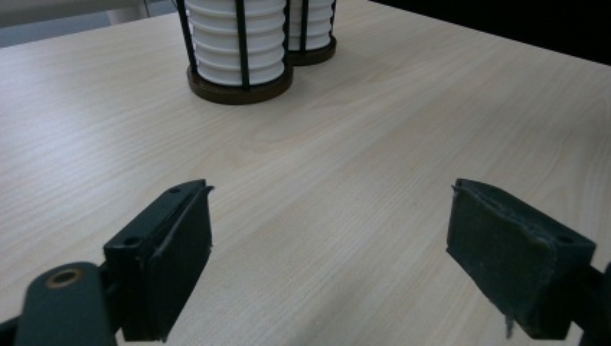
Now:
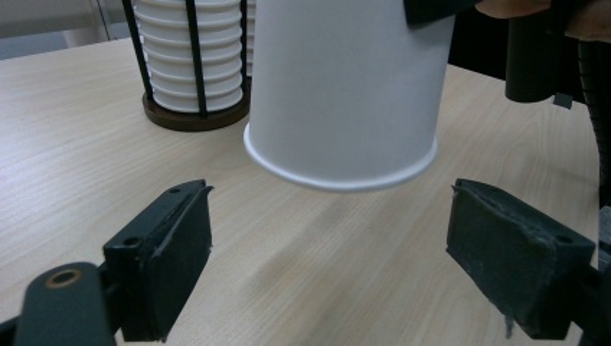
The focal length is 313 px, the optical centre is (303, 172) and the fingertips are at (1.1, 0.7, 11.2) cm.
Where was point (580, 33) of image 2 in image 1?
out of view
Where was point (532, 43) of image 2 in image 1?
out of view
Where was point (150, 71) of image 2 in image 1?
[195, 43]
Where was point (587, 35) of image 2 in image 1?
out of view
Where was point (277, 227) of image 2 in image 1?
[316, 202]
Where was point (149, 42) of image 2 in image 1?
[194, 14]
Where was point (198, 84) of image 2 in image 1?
[241, 56]
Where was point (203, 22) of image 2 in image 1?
out of view
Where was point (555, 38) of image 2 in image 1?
out of view
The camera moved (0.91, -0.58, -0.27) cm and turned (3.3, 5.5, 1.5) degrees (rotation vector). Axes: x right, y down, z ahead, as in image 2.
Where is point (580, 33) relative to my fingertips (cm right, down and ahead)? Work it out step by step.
In image 1: out of view, so can't triangulate
Depth by eye: about 14.4 cm
Right of the camera = (x - centre x) * depth / focal length = (580 - 303) * 14.4 / 313 = 12.7 cm
Down from the camera = (y - centre y) * depth / focal length = (33 - 172) * 14.4 / 313 = -6.4 cm
From the fingertips = (right, down, depth) - fingertips = (12.7, -6.4, 14.4) - (1.1, 0.7, 11.2) = (11.6, -7.1, 3.2) cm
Between the fingers? no
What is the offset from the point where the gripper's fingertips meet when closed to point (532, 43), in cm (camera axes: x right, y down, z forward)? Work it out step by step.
In image 1: out of view, so can't triangulate
Depth by eye: about 15.8 cm
Right of the camera: about 11.7 cm
Down from the camera: about -6.6 cm
From the fingertips = (right, down, depth) - fingertips = (11.7, -6.6, 15.8) - (1.1, 0.7, 11.2) = (10.6, -7.3, 4.6) cm
Between the fingers? no
